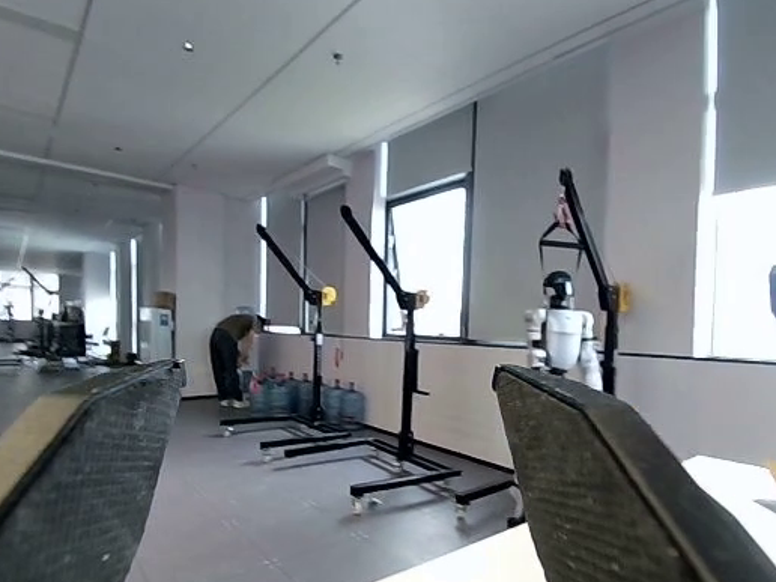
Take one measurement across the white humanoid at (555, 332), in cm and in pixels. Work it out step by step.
Real span: about 27.9 cm
Endpoints: (528, 335), (593, 329)
Apparent span = sqrt((593 - 528)^2 + (335 - 329)^2) = 65 px
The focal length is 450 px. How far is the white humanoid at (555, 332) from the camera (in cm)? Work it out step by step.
Depth = focal length * real span / apparent span = 450 * 27.9 / 65 = 193.2 cm
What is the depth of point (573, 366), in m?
1.961
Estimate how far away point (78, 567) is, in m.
0.063
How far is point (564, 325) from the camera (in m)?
1.915
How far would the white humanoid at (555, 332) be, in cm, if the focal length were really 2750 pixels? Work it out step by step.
Depth = focal length * real span / apparent span = 2750 * 27.9 / 65 = 1180.4 cm
